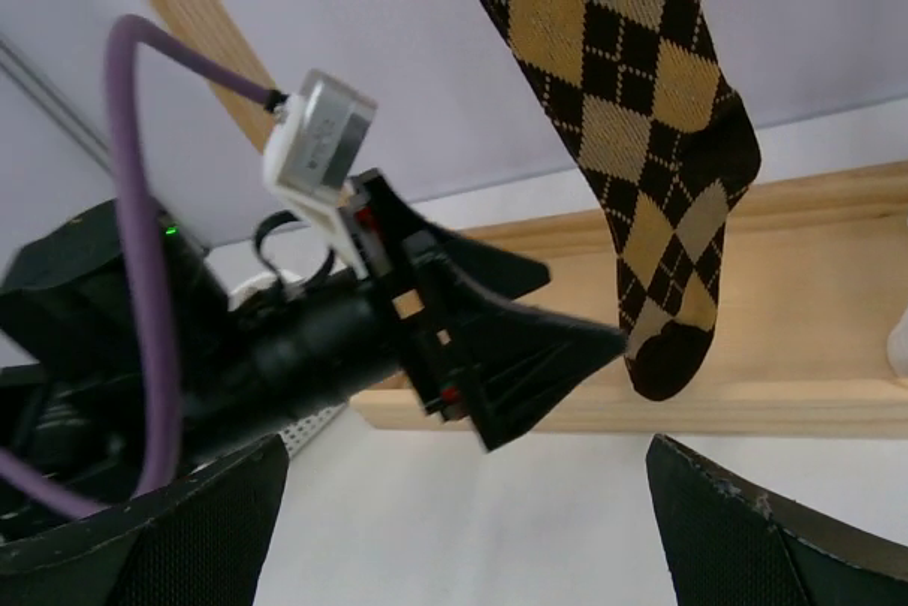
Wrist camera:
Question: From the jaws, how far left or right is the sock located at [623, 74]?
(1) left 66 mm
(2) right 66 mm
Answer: 2

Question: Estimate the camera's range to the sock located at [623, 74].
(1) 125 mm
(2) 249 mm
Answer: 2

